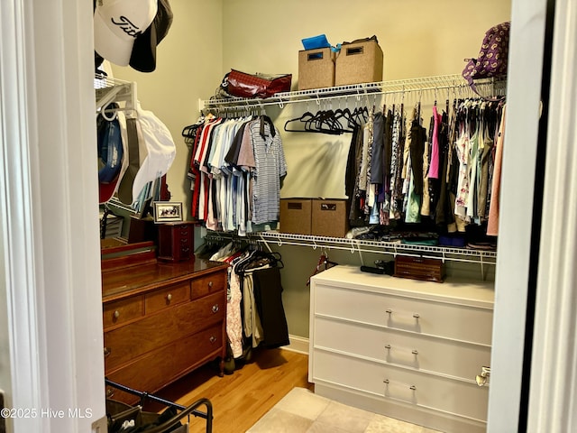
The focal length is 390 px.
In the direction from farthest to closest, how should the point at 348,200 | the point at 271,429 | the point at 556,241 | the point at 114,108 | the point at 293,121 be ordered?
the point at 293,121 → the point at 348,200 → the point at 271,429 → the point at 114,108 → the point at 556,241

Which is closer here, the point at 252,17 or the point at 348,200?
the point at 348,200

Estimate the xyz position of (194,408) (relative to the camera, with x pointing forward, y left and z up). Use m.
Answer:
(1.09, 0.26, -0.54)

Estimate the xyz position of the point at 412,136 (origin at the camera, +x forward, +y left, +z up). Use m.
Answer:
(2.36, -0.75, 0.48)

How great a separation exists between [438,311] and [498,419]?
1797 mm

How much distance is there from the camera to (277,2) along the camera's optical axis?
10.6ft

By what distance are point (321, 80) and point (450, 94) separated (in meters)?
0.87

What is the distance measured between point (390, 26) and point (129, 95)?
2.17 metres

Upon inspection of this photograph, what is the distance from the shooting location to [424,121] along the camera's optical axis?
8.98 ft

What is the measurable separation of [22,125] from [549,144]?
0.79m

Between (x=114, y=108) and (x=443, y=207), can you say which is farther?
(x=443, y=207)

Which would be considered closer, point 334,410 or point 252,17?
point 334,410

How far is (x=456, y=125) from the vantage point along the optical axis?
7.39ft

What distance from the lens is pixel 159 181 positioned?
2.82 meters

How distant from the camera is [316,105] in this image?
3080mm

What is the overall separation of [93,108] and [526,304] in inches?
32.1

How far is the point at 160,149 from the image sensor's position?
1.42 m

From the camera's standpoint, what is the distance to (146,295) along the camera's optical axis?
7.07 feet

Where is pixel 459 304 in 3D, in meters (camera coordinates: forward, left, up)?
(2.14, -0.94, -0.48)

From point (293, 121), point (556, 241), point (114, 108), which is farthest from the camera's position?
point (293, 121)

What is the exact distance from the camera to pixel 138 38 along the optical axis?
1080 millimetres

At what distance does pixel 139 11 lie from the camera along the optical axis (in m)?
0.97

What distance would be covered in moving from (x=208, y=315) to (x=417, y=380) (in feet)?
4.50
